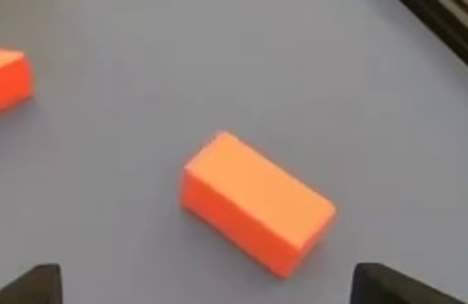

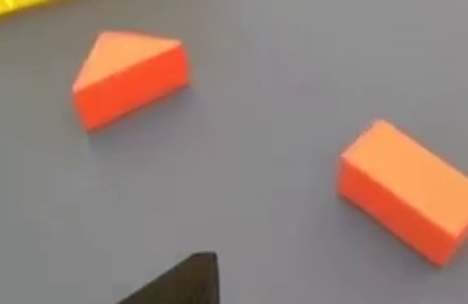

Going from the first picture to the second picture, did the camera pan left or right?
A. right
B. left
B.

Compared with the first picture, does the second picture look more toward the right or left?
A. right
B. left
B.

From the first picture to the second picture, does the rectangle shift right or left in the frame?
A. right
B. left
A.

